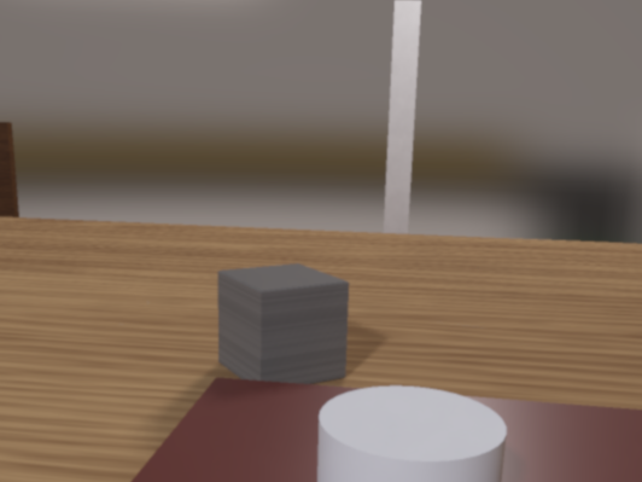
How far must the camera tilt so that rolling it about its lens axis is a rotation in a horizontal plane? 81 deg
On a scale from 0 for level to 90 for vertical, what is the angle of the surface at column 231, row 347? 90 deg
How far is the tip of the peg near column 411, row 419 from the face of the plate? 2.6 centimeters
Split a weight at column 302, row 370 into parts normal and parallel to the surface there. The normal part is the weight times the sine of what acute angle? 0 deg
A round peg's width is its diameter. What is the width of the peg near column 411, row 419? 4.0 centimeters
